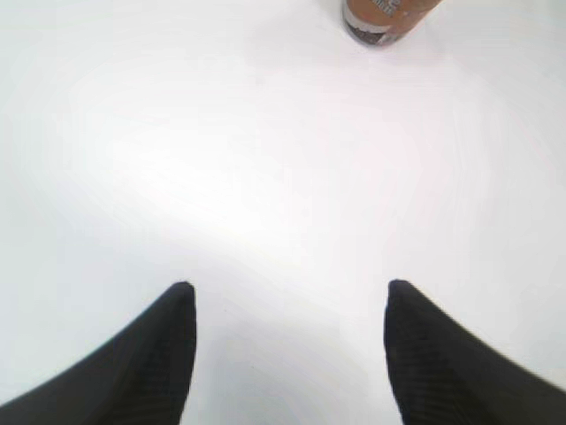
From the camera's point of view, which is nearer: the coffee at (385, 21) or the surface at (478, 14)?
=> The coffee at (385, 21)
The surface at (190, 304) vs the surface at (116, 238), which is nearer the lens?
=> The surface at (190, 304)
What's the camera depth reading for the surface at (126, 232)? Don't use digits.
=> Two hundred eighty-seven millimetres
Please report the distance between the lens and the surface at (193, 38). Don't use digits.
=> Three hundred seven millimetres
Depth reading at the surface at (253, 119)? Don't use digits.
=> Three hundred eleven millimetres
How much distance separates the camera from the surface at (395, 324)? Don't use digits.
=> One hundred nine millimetres
